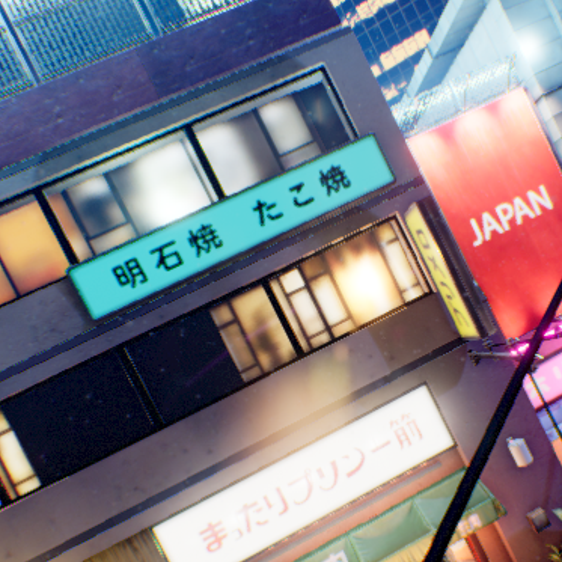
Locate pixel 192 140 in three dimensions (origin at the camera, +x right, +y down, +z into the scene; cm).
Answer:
(-148, -241, 917)

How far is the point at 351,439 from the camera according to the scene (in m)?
8.41

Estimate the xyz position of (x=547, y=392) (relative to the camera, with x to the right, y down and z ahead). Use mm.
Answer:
(6355, 2642, 10494)

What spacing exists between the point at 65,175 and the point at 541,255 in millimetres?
9607

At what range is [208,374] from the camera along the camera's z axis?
9147 millimetres

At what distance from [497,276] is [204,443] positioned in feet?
23.2

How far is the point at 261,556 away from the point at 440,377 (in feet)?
15.4

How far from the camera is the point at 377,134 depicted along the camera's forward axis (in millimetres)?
9033

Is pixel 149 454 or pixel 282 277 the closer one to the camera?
pixel 149 454

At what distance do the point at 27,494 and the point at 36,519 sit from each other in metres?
0.44

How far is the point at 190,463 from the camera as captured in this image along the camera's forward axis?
8295mm

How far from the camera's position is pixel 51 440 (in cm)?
903

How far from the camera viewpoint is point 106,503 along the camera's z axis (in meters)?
8.23

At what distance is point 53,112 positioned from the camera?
9099 mm

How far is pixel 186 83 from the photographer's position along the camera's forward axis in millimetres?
9148

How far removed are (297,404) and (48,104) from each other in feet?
21.5

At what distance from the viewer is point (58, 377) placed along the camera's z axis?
28.4 feet

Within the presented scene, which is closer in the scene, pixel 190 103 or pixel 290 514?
pixel 290 514

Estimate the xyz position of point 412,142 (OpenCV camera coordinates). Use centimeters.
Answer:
(292, -299, 1066)

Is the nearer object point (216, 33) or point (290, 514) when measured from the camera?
point (290, 514)

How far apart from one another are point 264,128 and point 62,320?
4.99 meters
